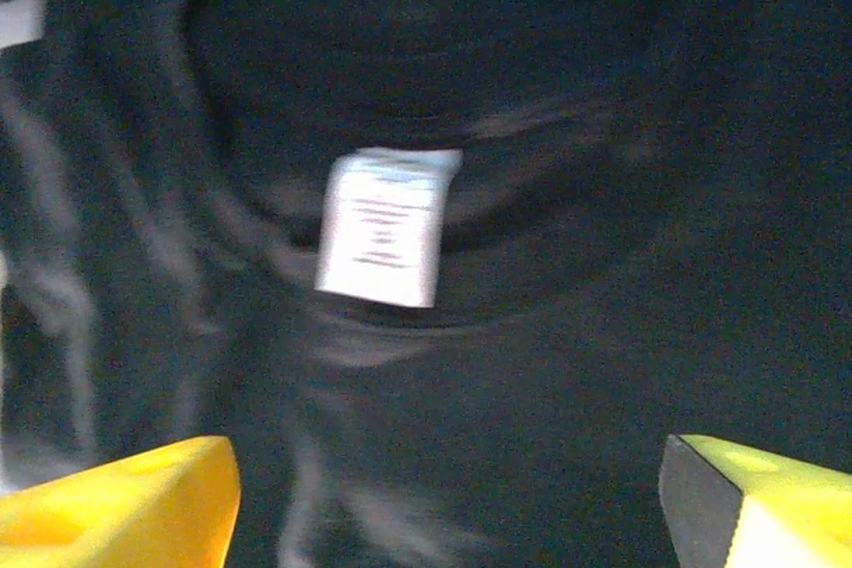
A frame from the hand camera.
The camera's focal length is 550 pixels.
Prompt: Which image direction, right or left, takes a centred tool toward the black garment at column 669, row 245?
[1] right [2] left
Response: [1]

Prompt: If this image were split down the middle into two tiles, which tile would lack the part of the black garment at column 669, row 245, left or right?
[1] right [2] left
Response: [2]

